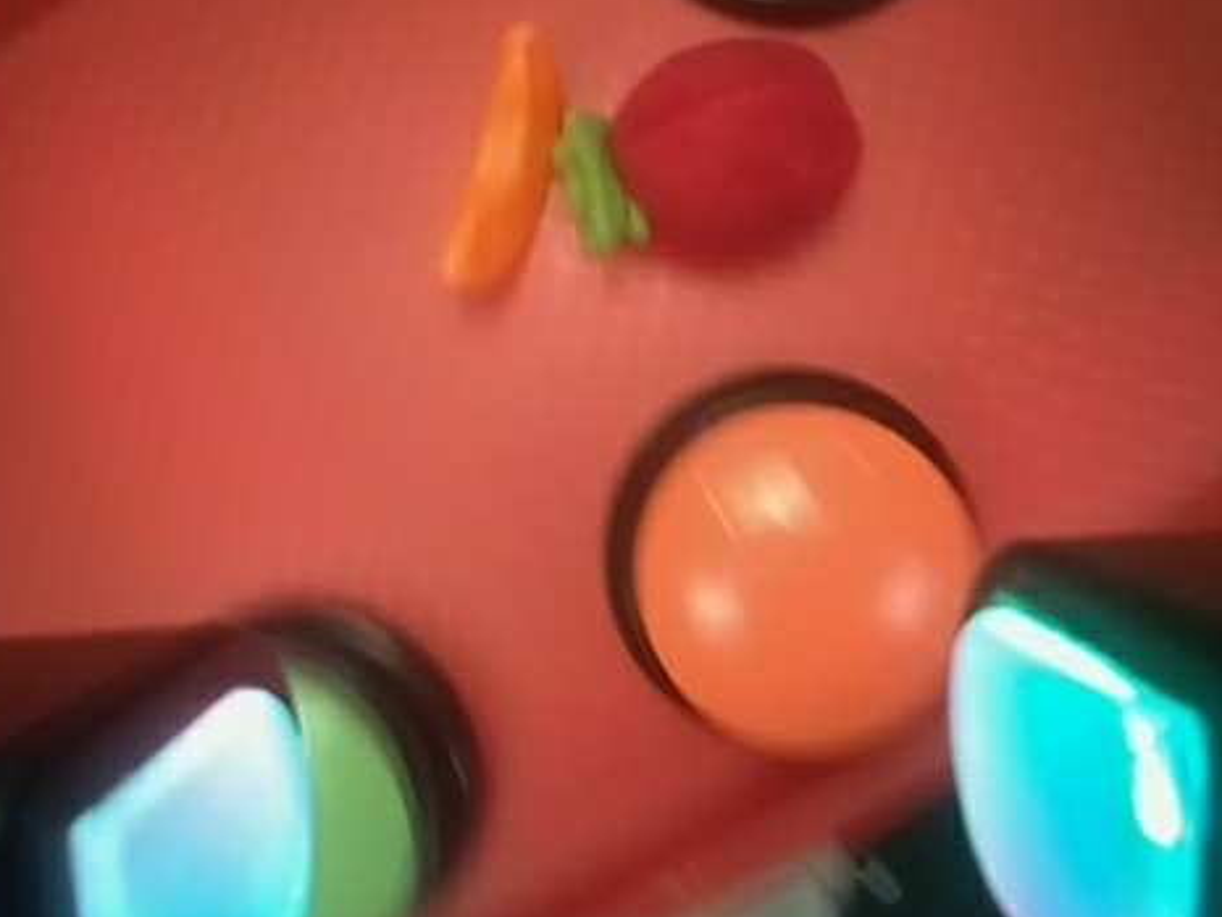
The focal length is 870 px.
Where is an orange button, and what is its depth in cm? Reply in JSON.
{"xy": [800, 571], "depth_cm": 18.4}
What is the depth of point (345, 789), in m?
0.191
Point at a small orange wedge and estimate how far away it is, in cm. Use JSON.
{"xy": [503, 161], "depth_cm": 21.5}
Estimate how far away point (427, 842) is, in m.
0.196
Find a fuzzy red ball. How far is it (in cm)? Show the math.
Location: (742, 143)
Opposite edges: (636, 197), (844, 102)
Size in the image = sqrt((844 - 636)^2 + (197 - 102)^2) = 229 px
Real size: about 5.4 cm
Depth = focal length * real size / size in the image = 870 * 5.4 / 229 = 20.5 cm
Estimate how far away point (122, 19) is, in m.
0.238
